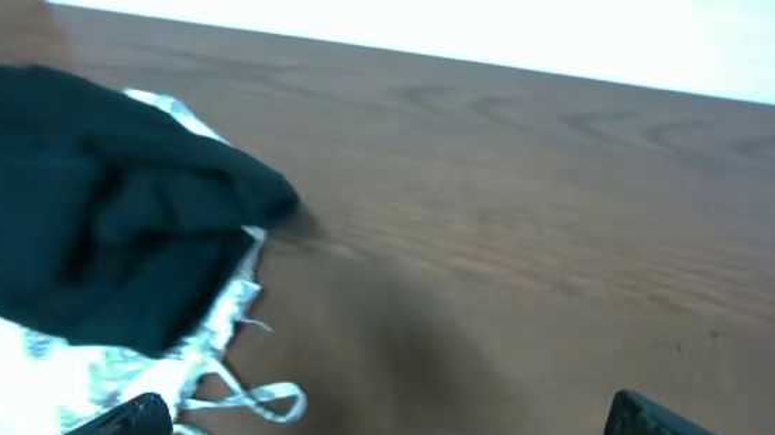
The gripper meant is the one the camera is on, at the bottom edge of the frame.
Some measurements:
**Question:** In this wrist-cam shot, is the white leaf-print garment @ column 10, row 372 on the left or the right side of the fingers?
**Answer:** left

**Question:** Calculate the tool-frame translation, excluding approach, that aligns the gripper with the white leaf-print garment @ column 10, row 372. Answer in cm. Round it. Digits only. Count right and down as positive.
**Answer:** [-21, 10]

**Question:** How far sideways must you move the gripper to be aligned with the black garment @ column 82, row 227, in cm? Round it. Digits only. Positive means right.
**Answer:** -15

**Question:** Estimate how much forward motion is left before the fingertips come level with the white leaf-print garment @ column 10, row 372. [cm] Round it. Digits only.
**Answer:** 13

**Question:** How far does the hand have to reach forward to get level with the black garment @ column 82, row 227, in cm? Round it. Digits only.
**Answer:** 15

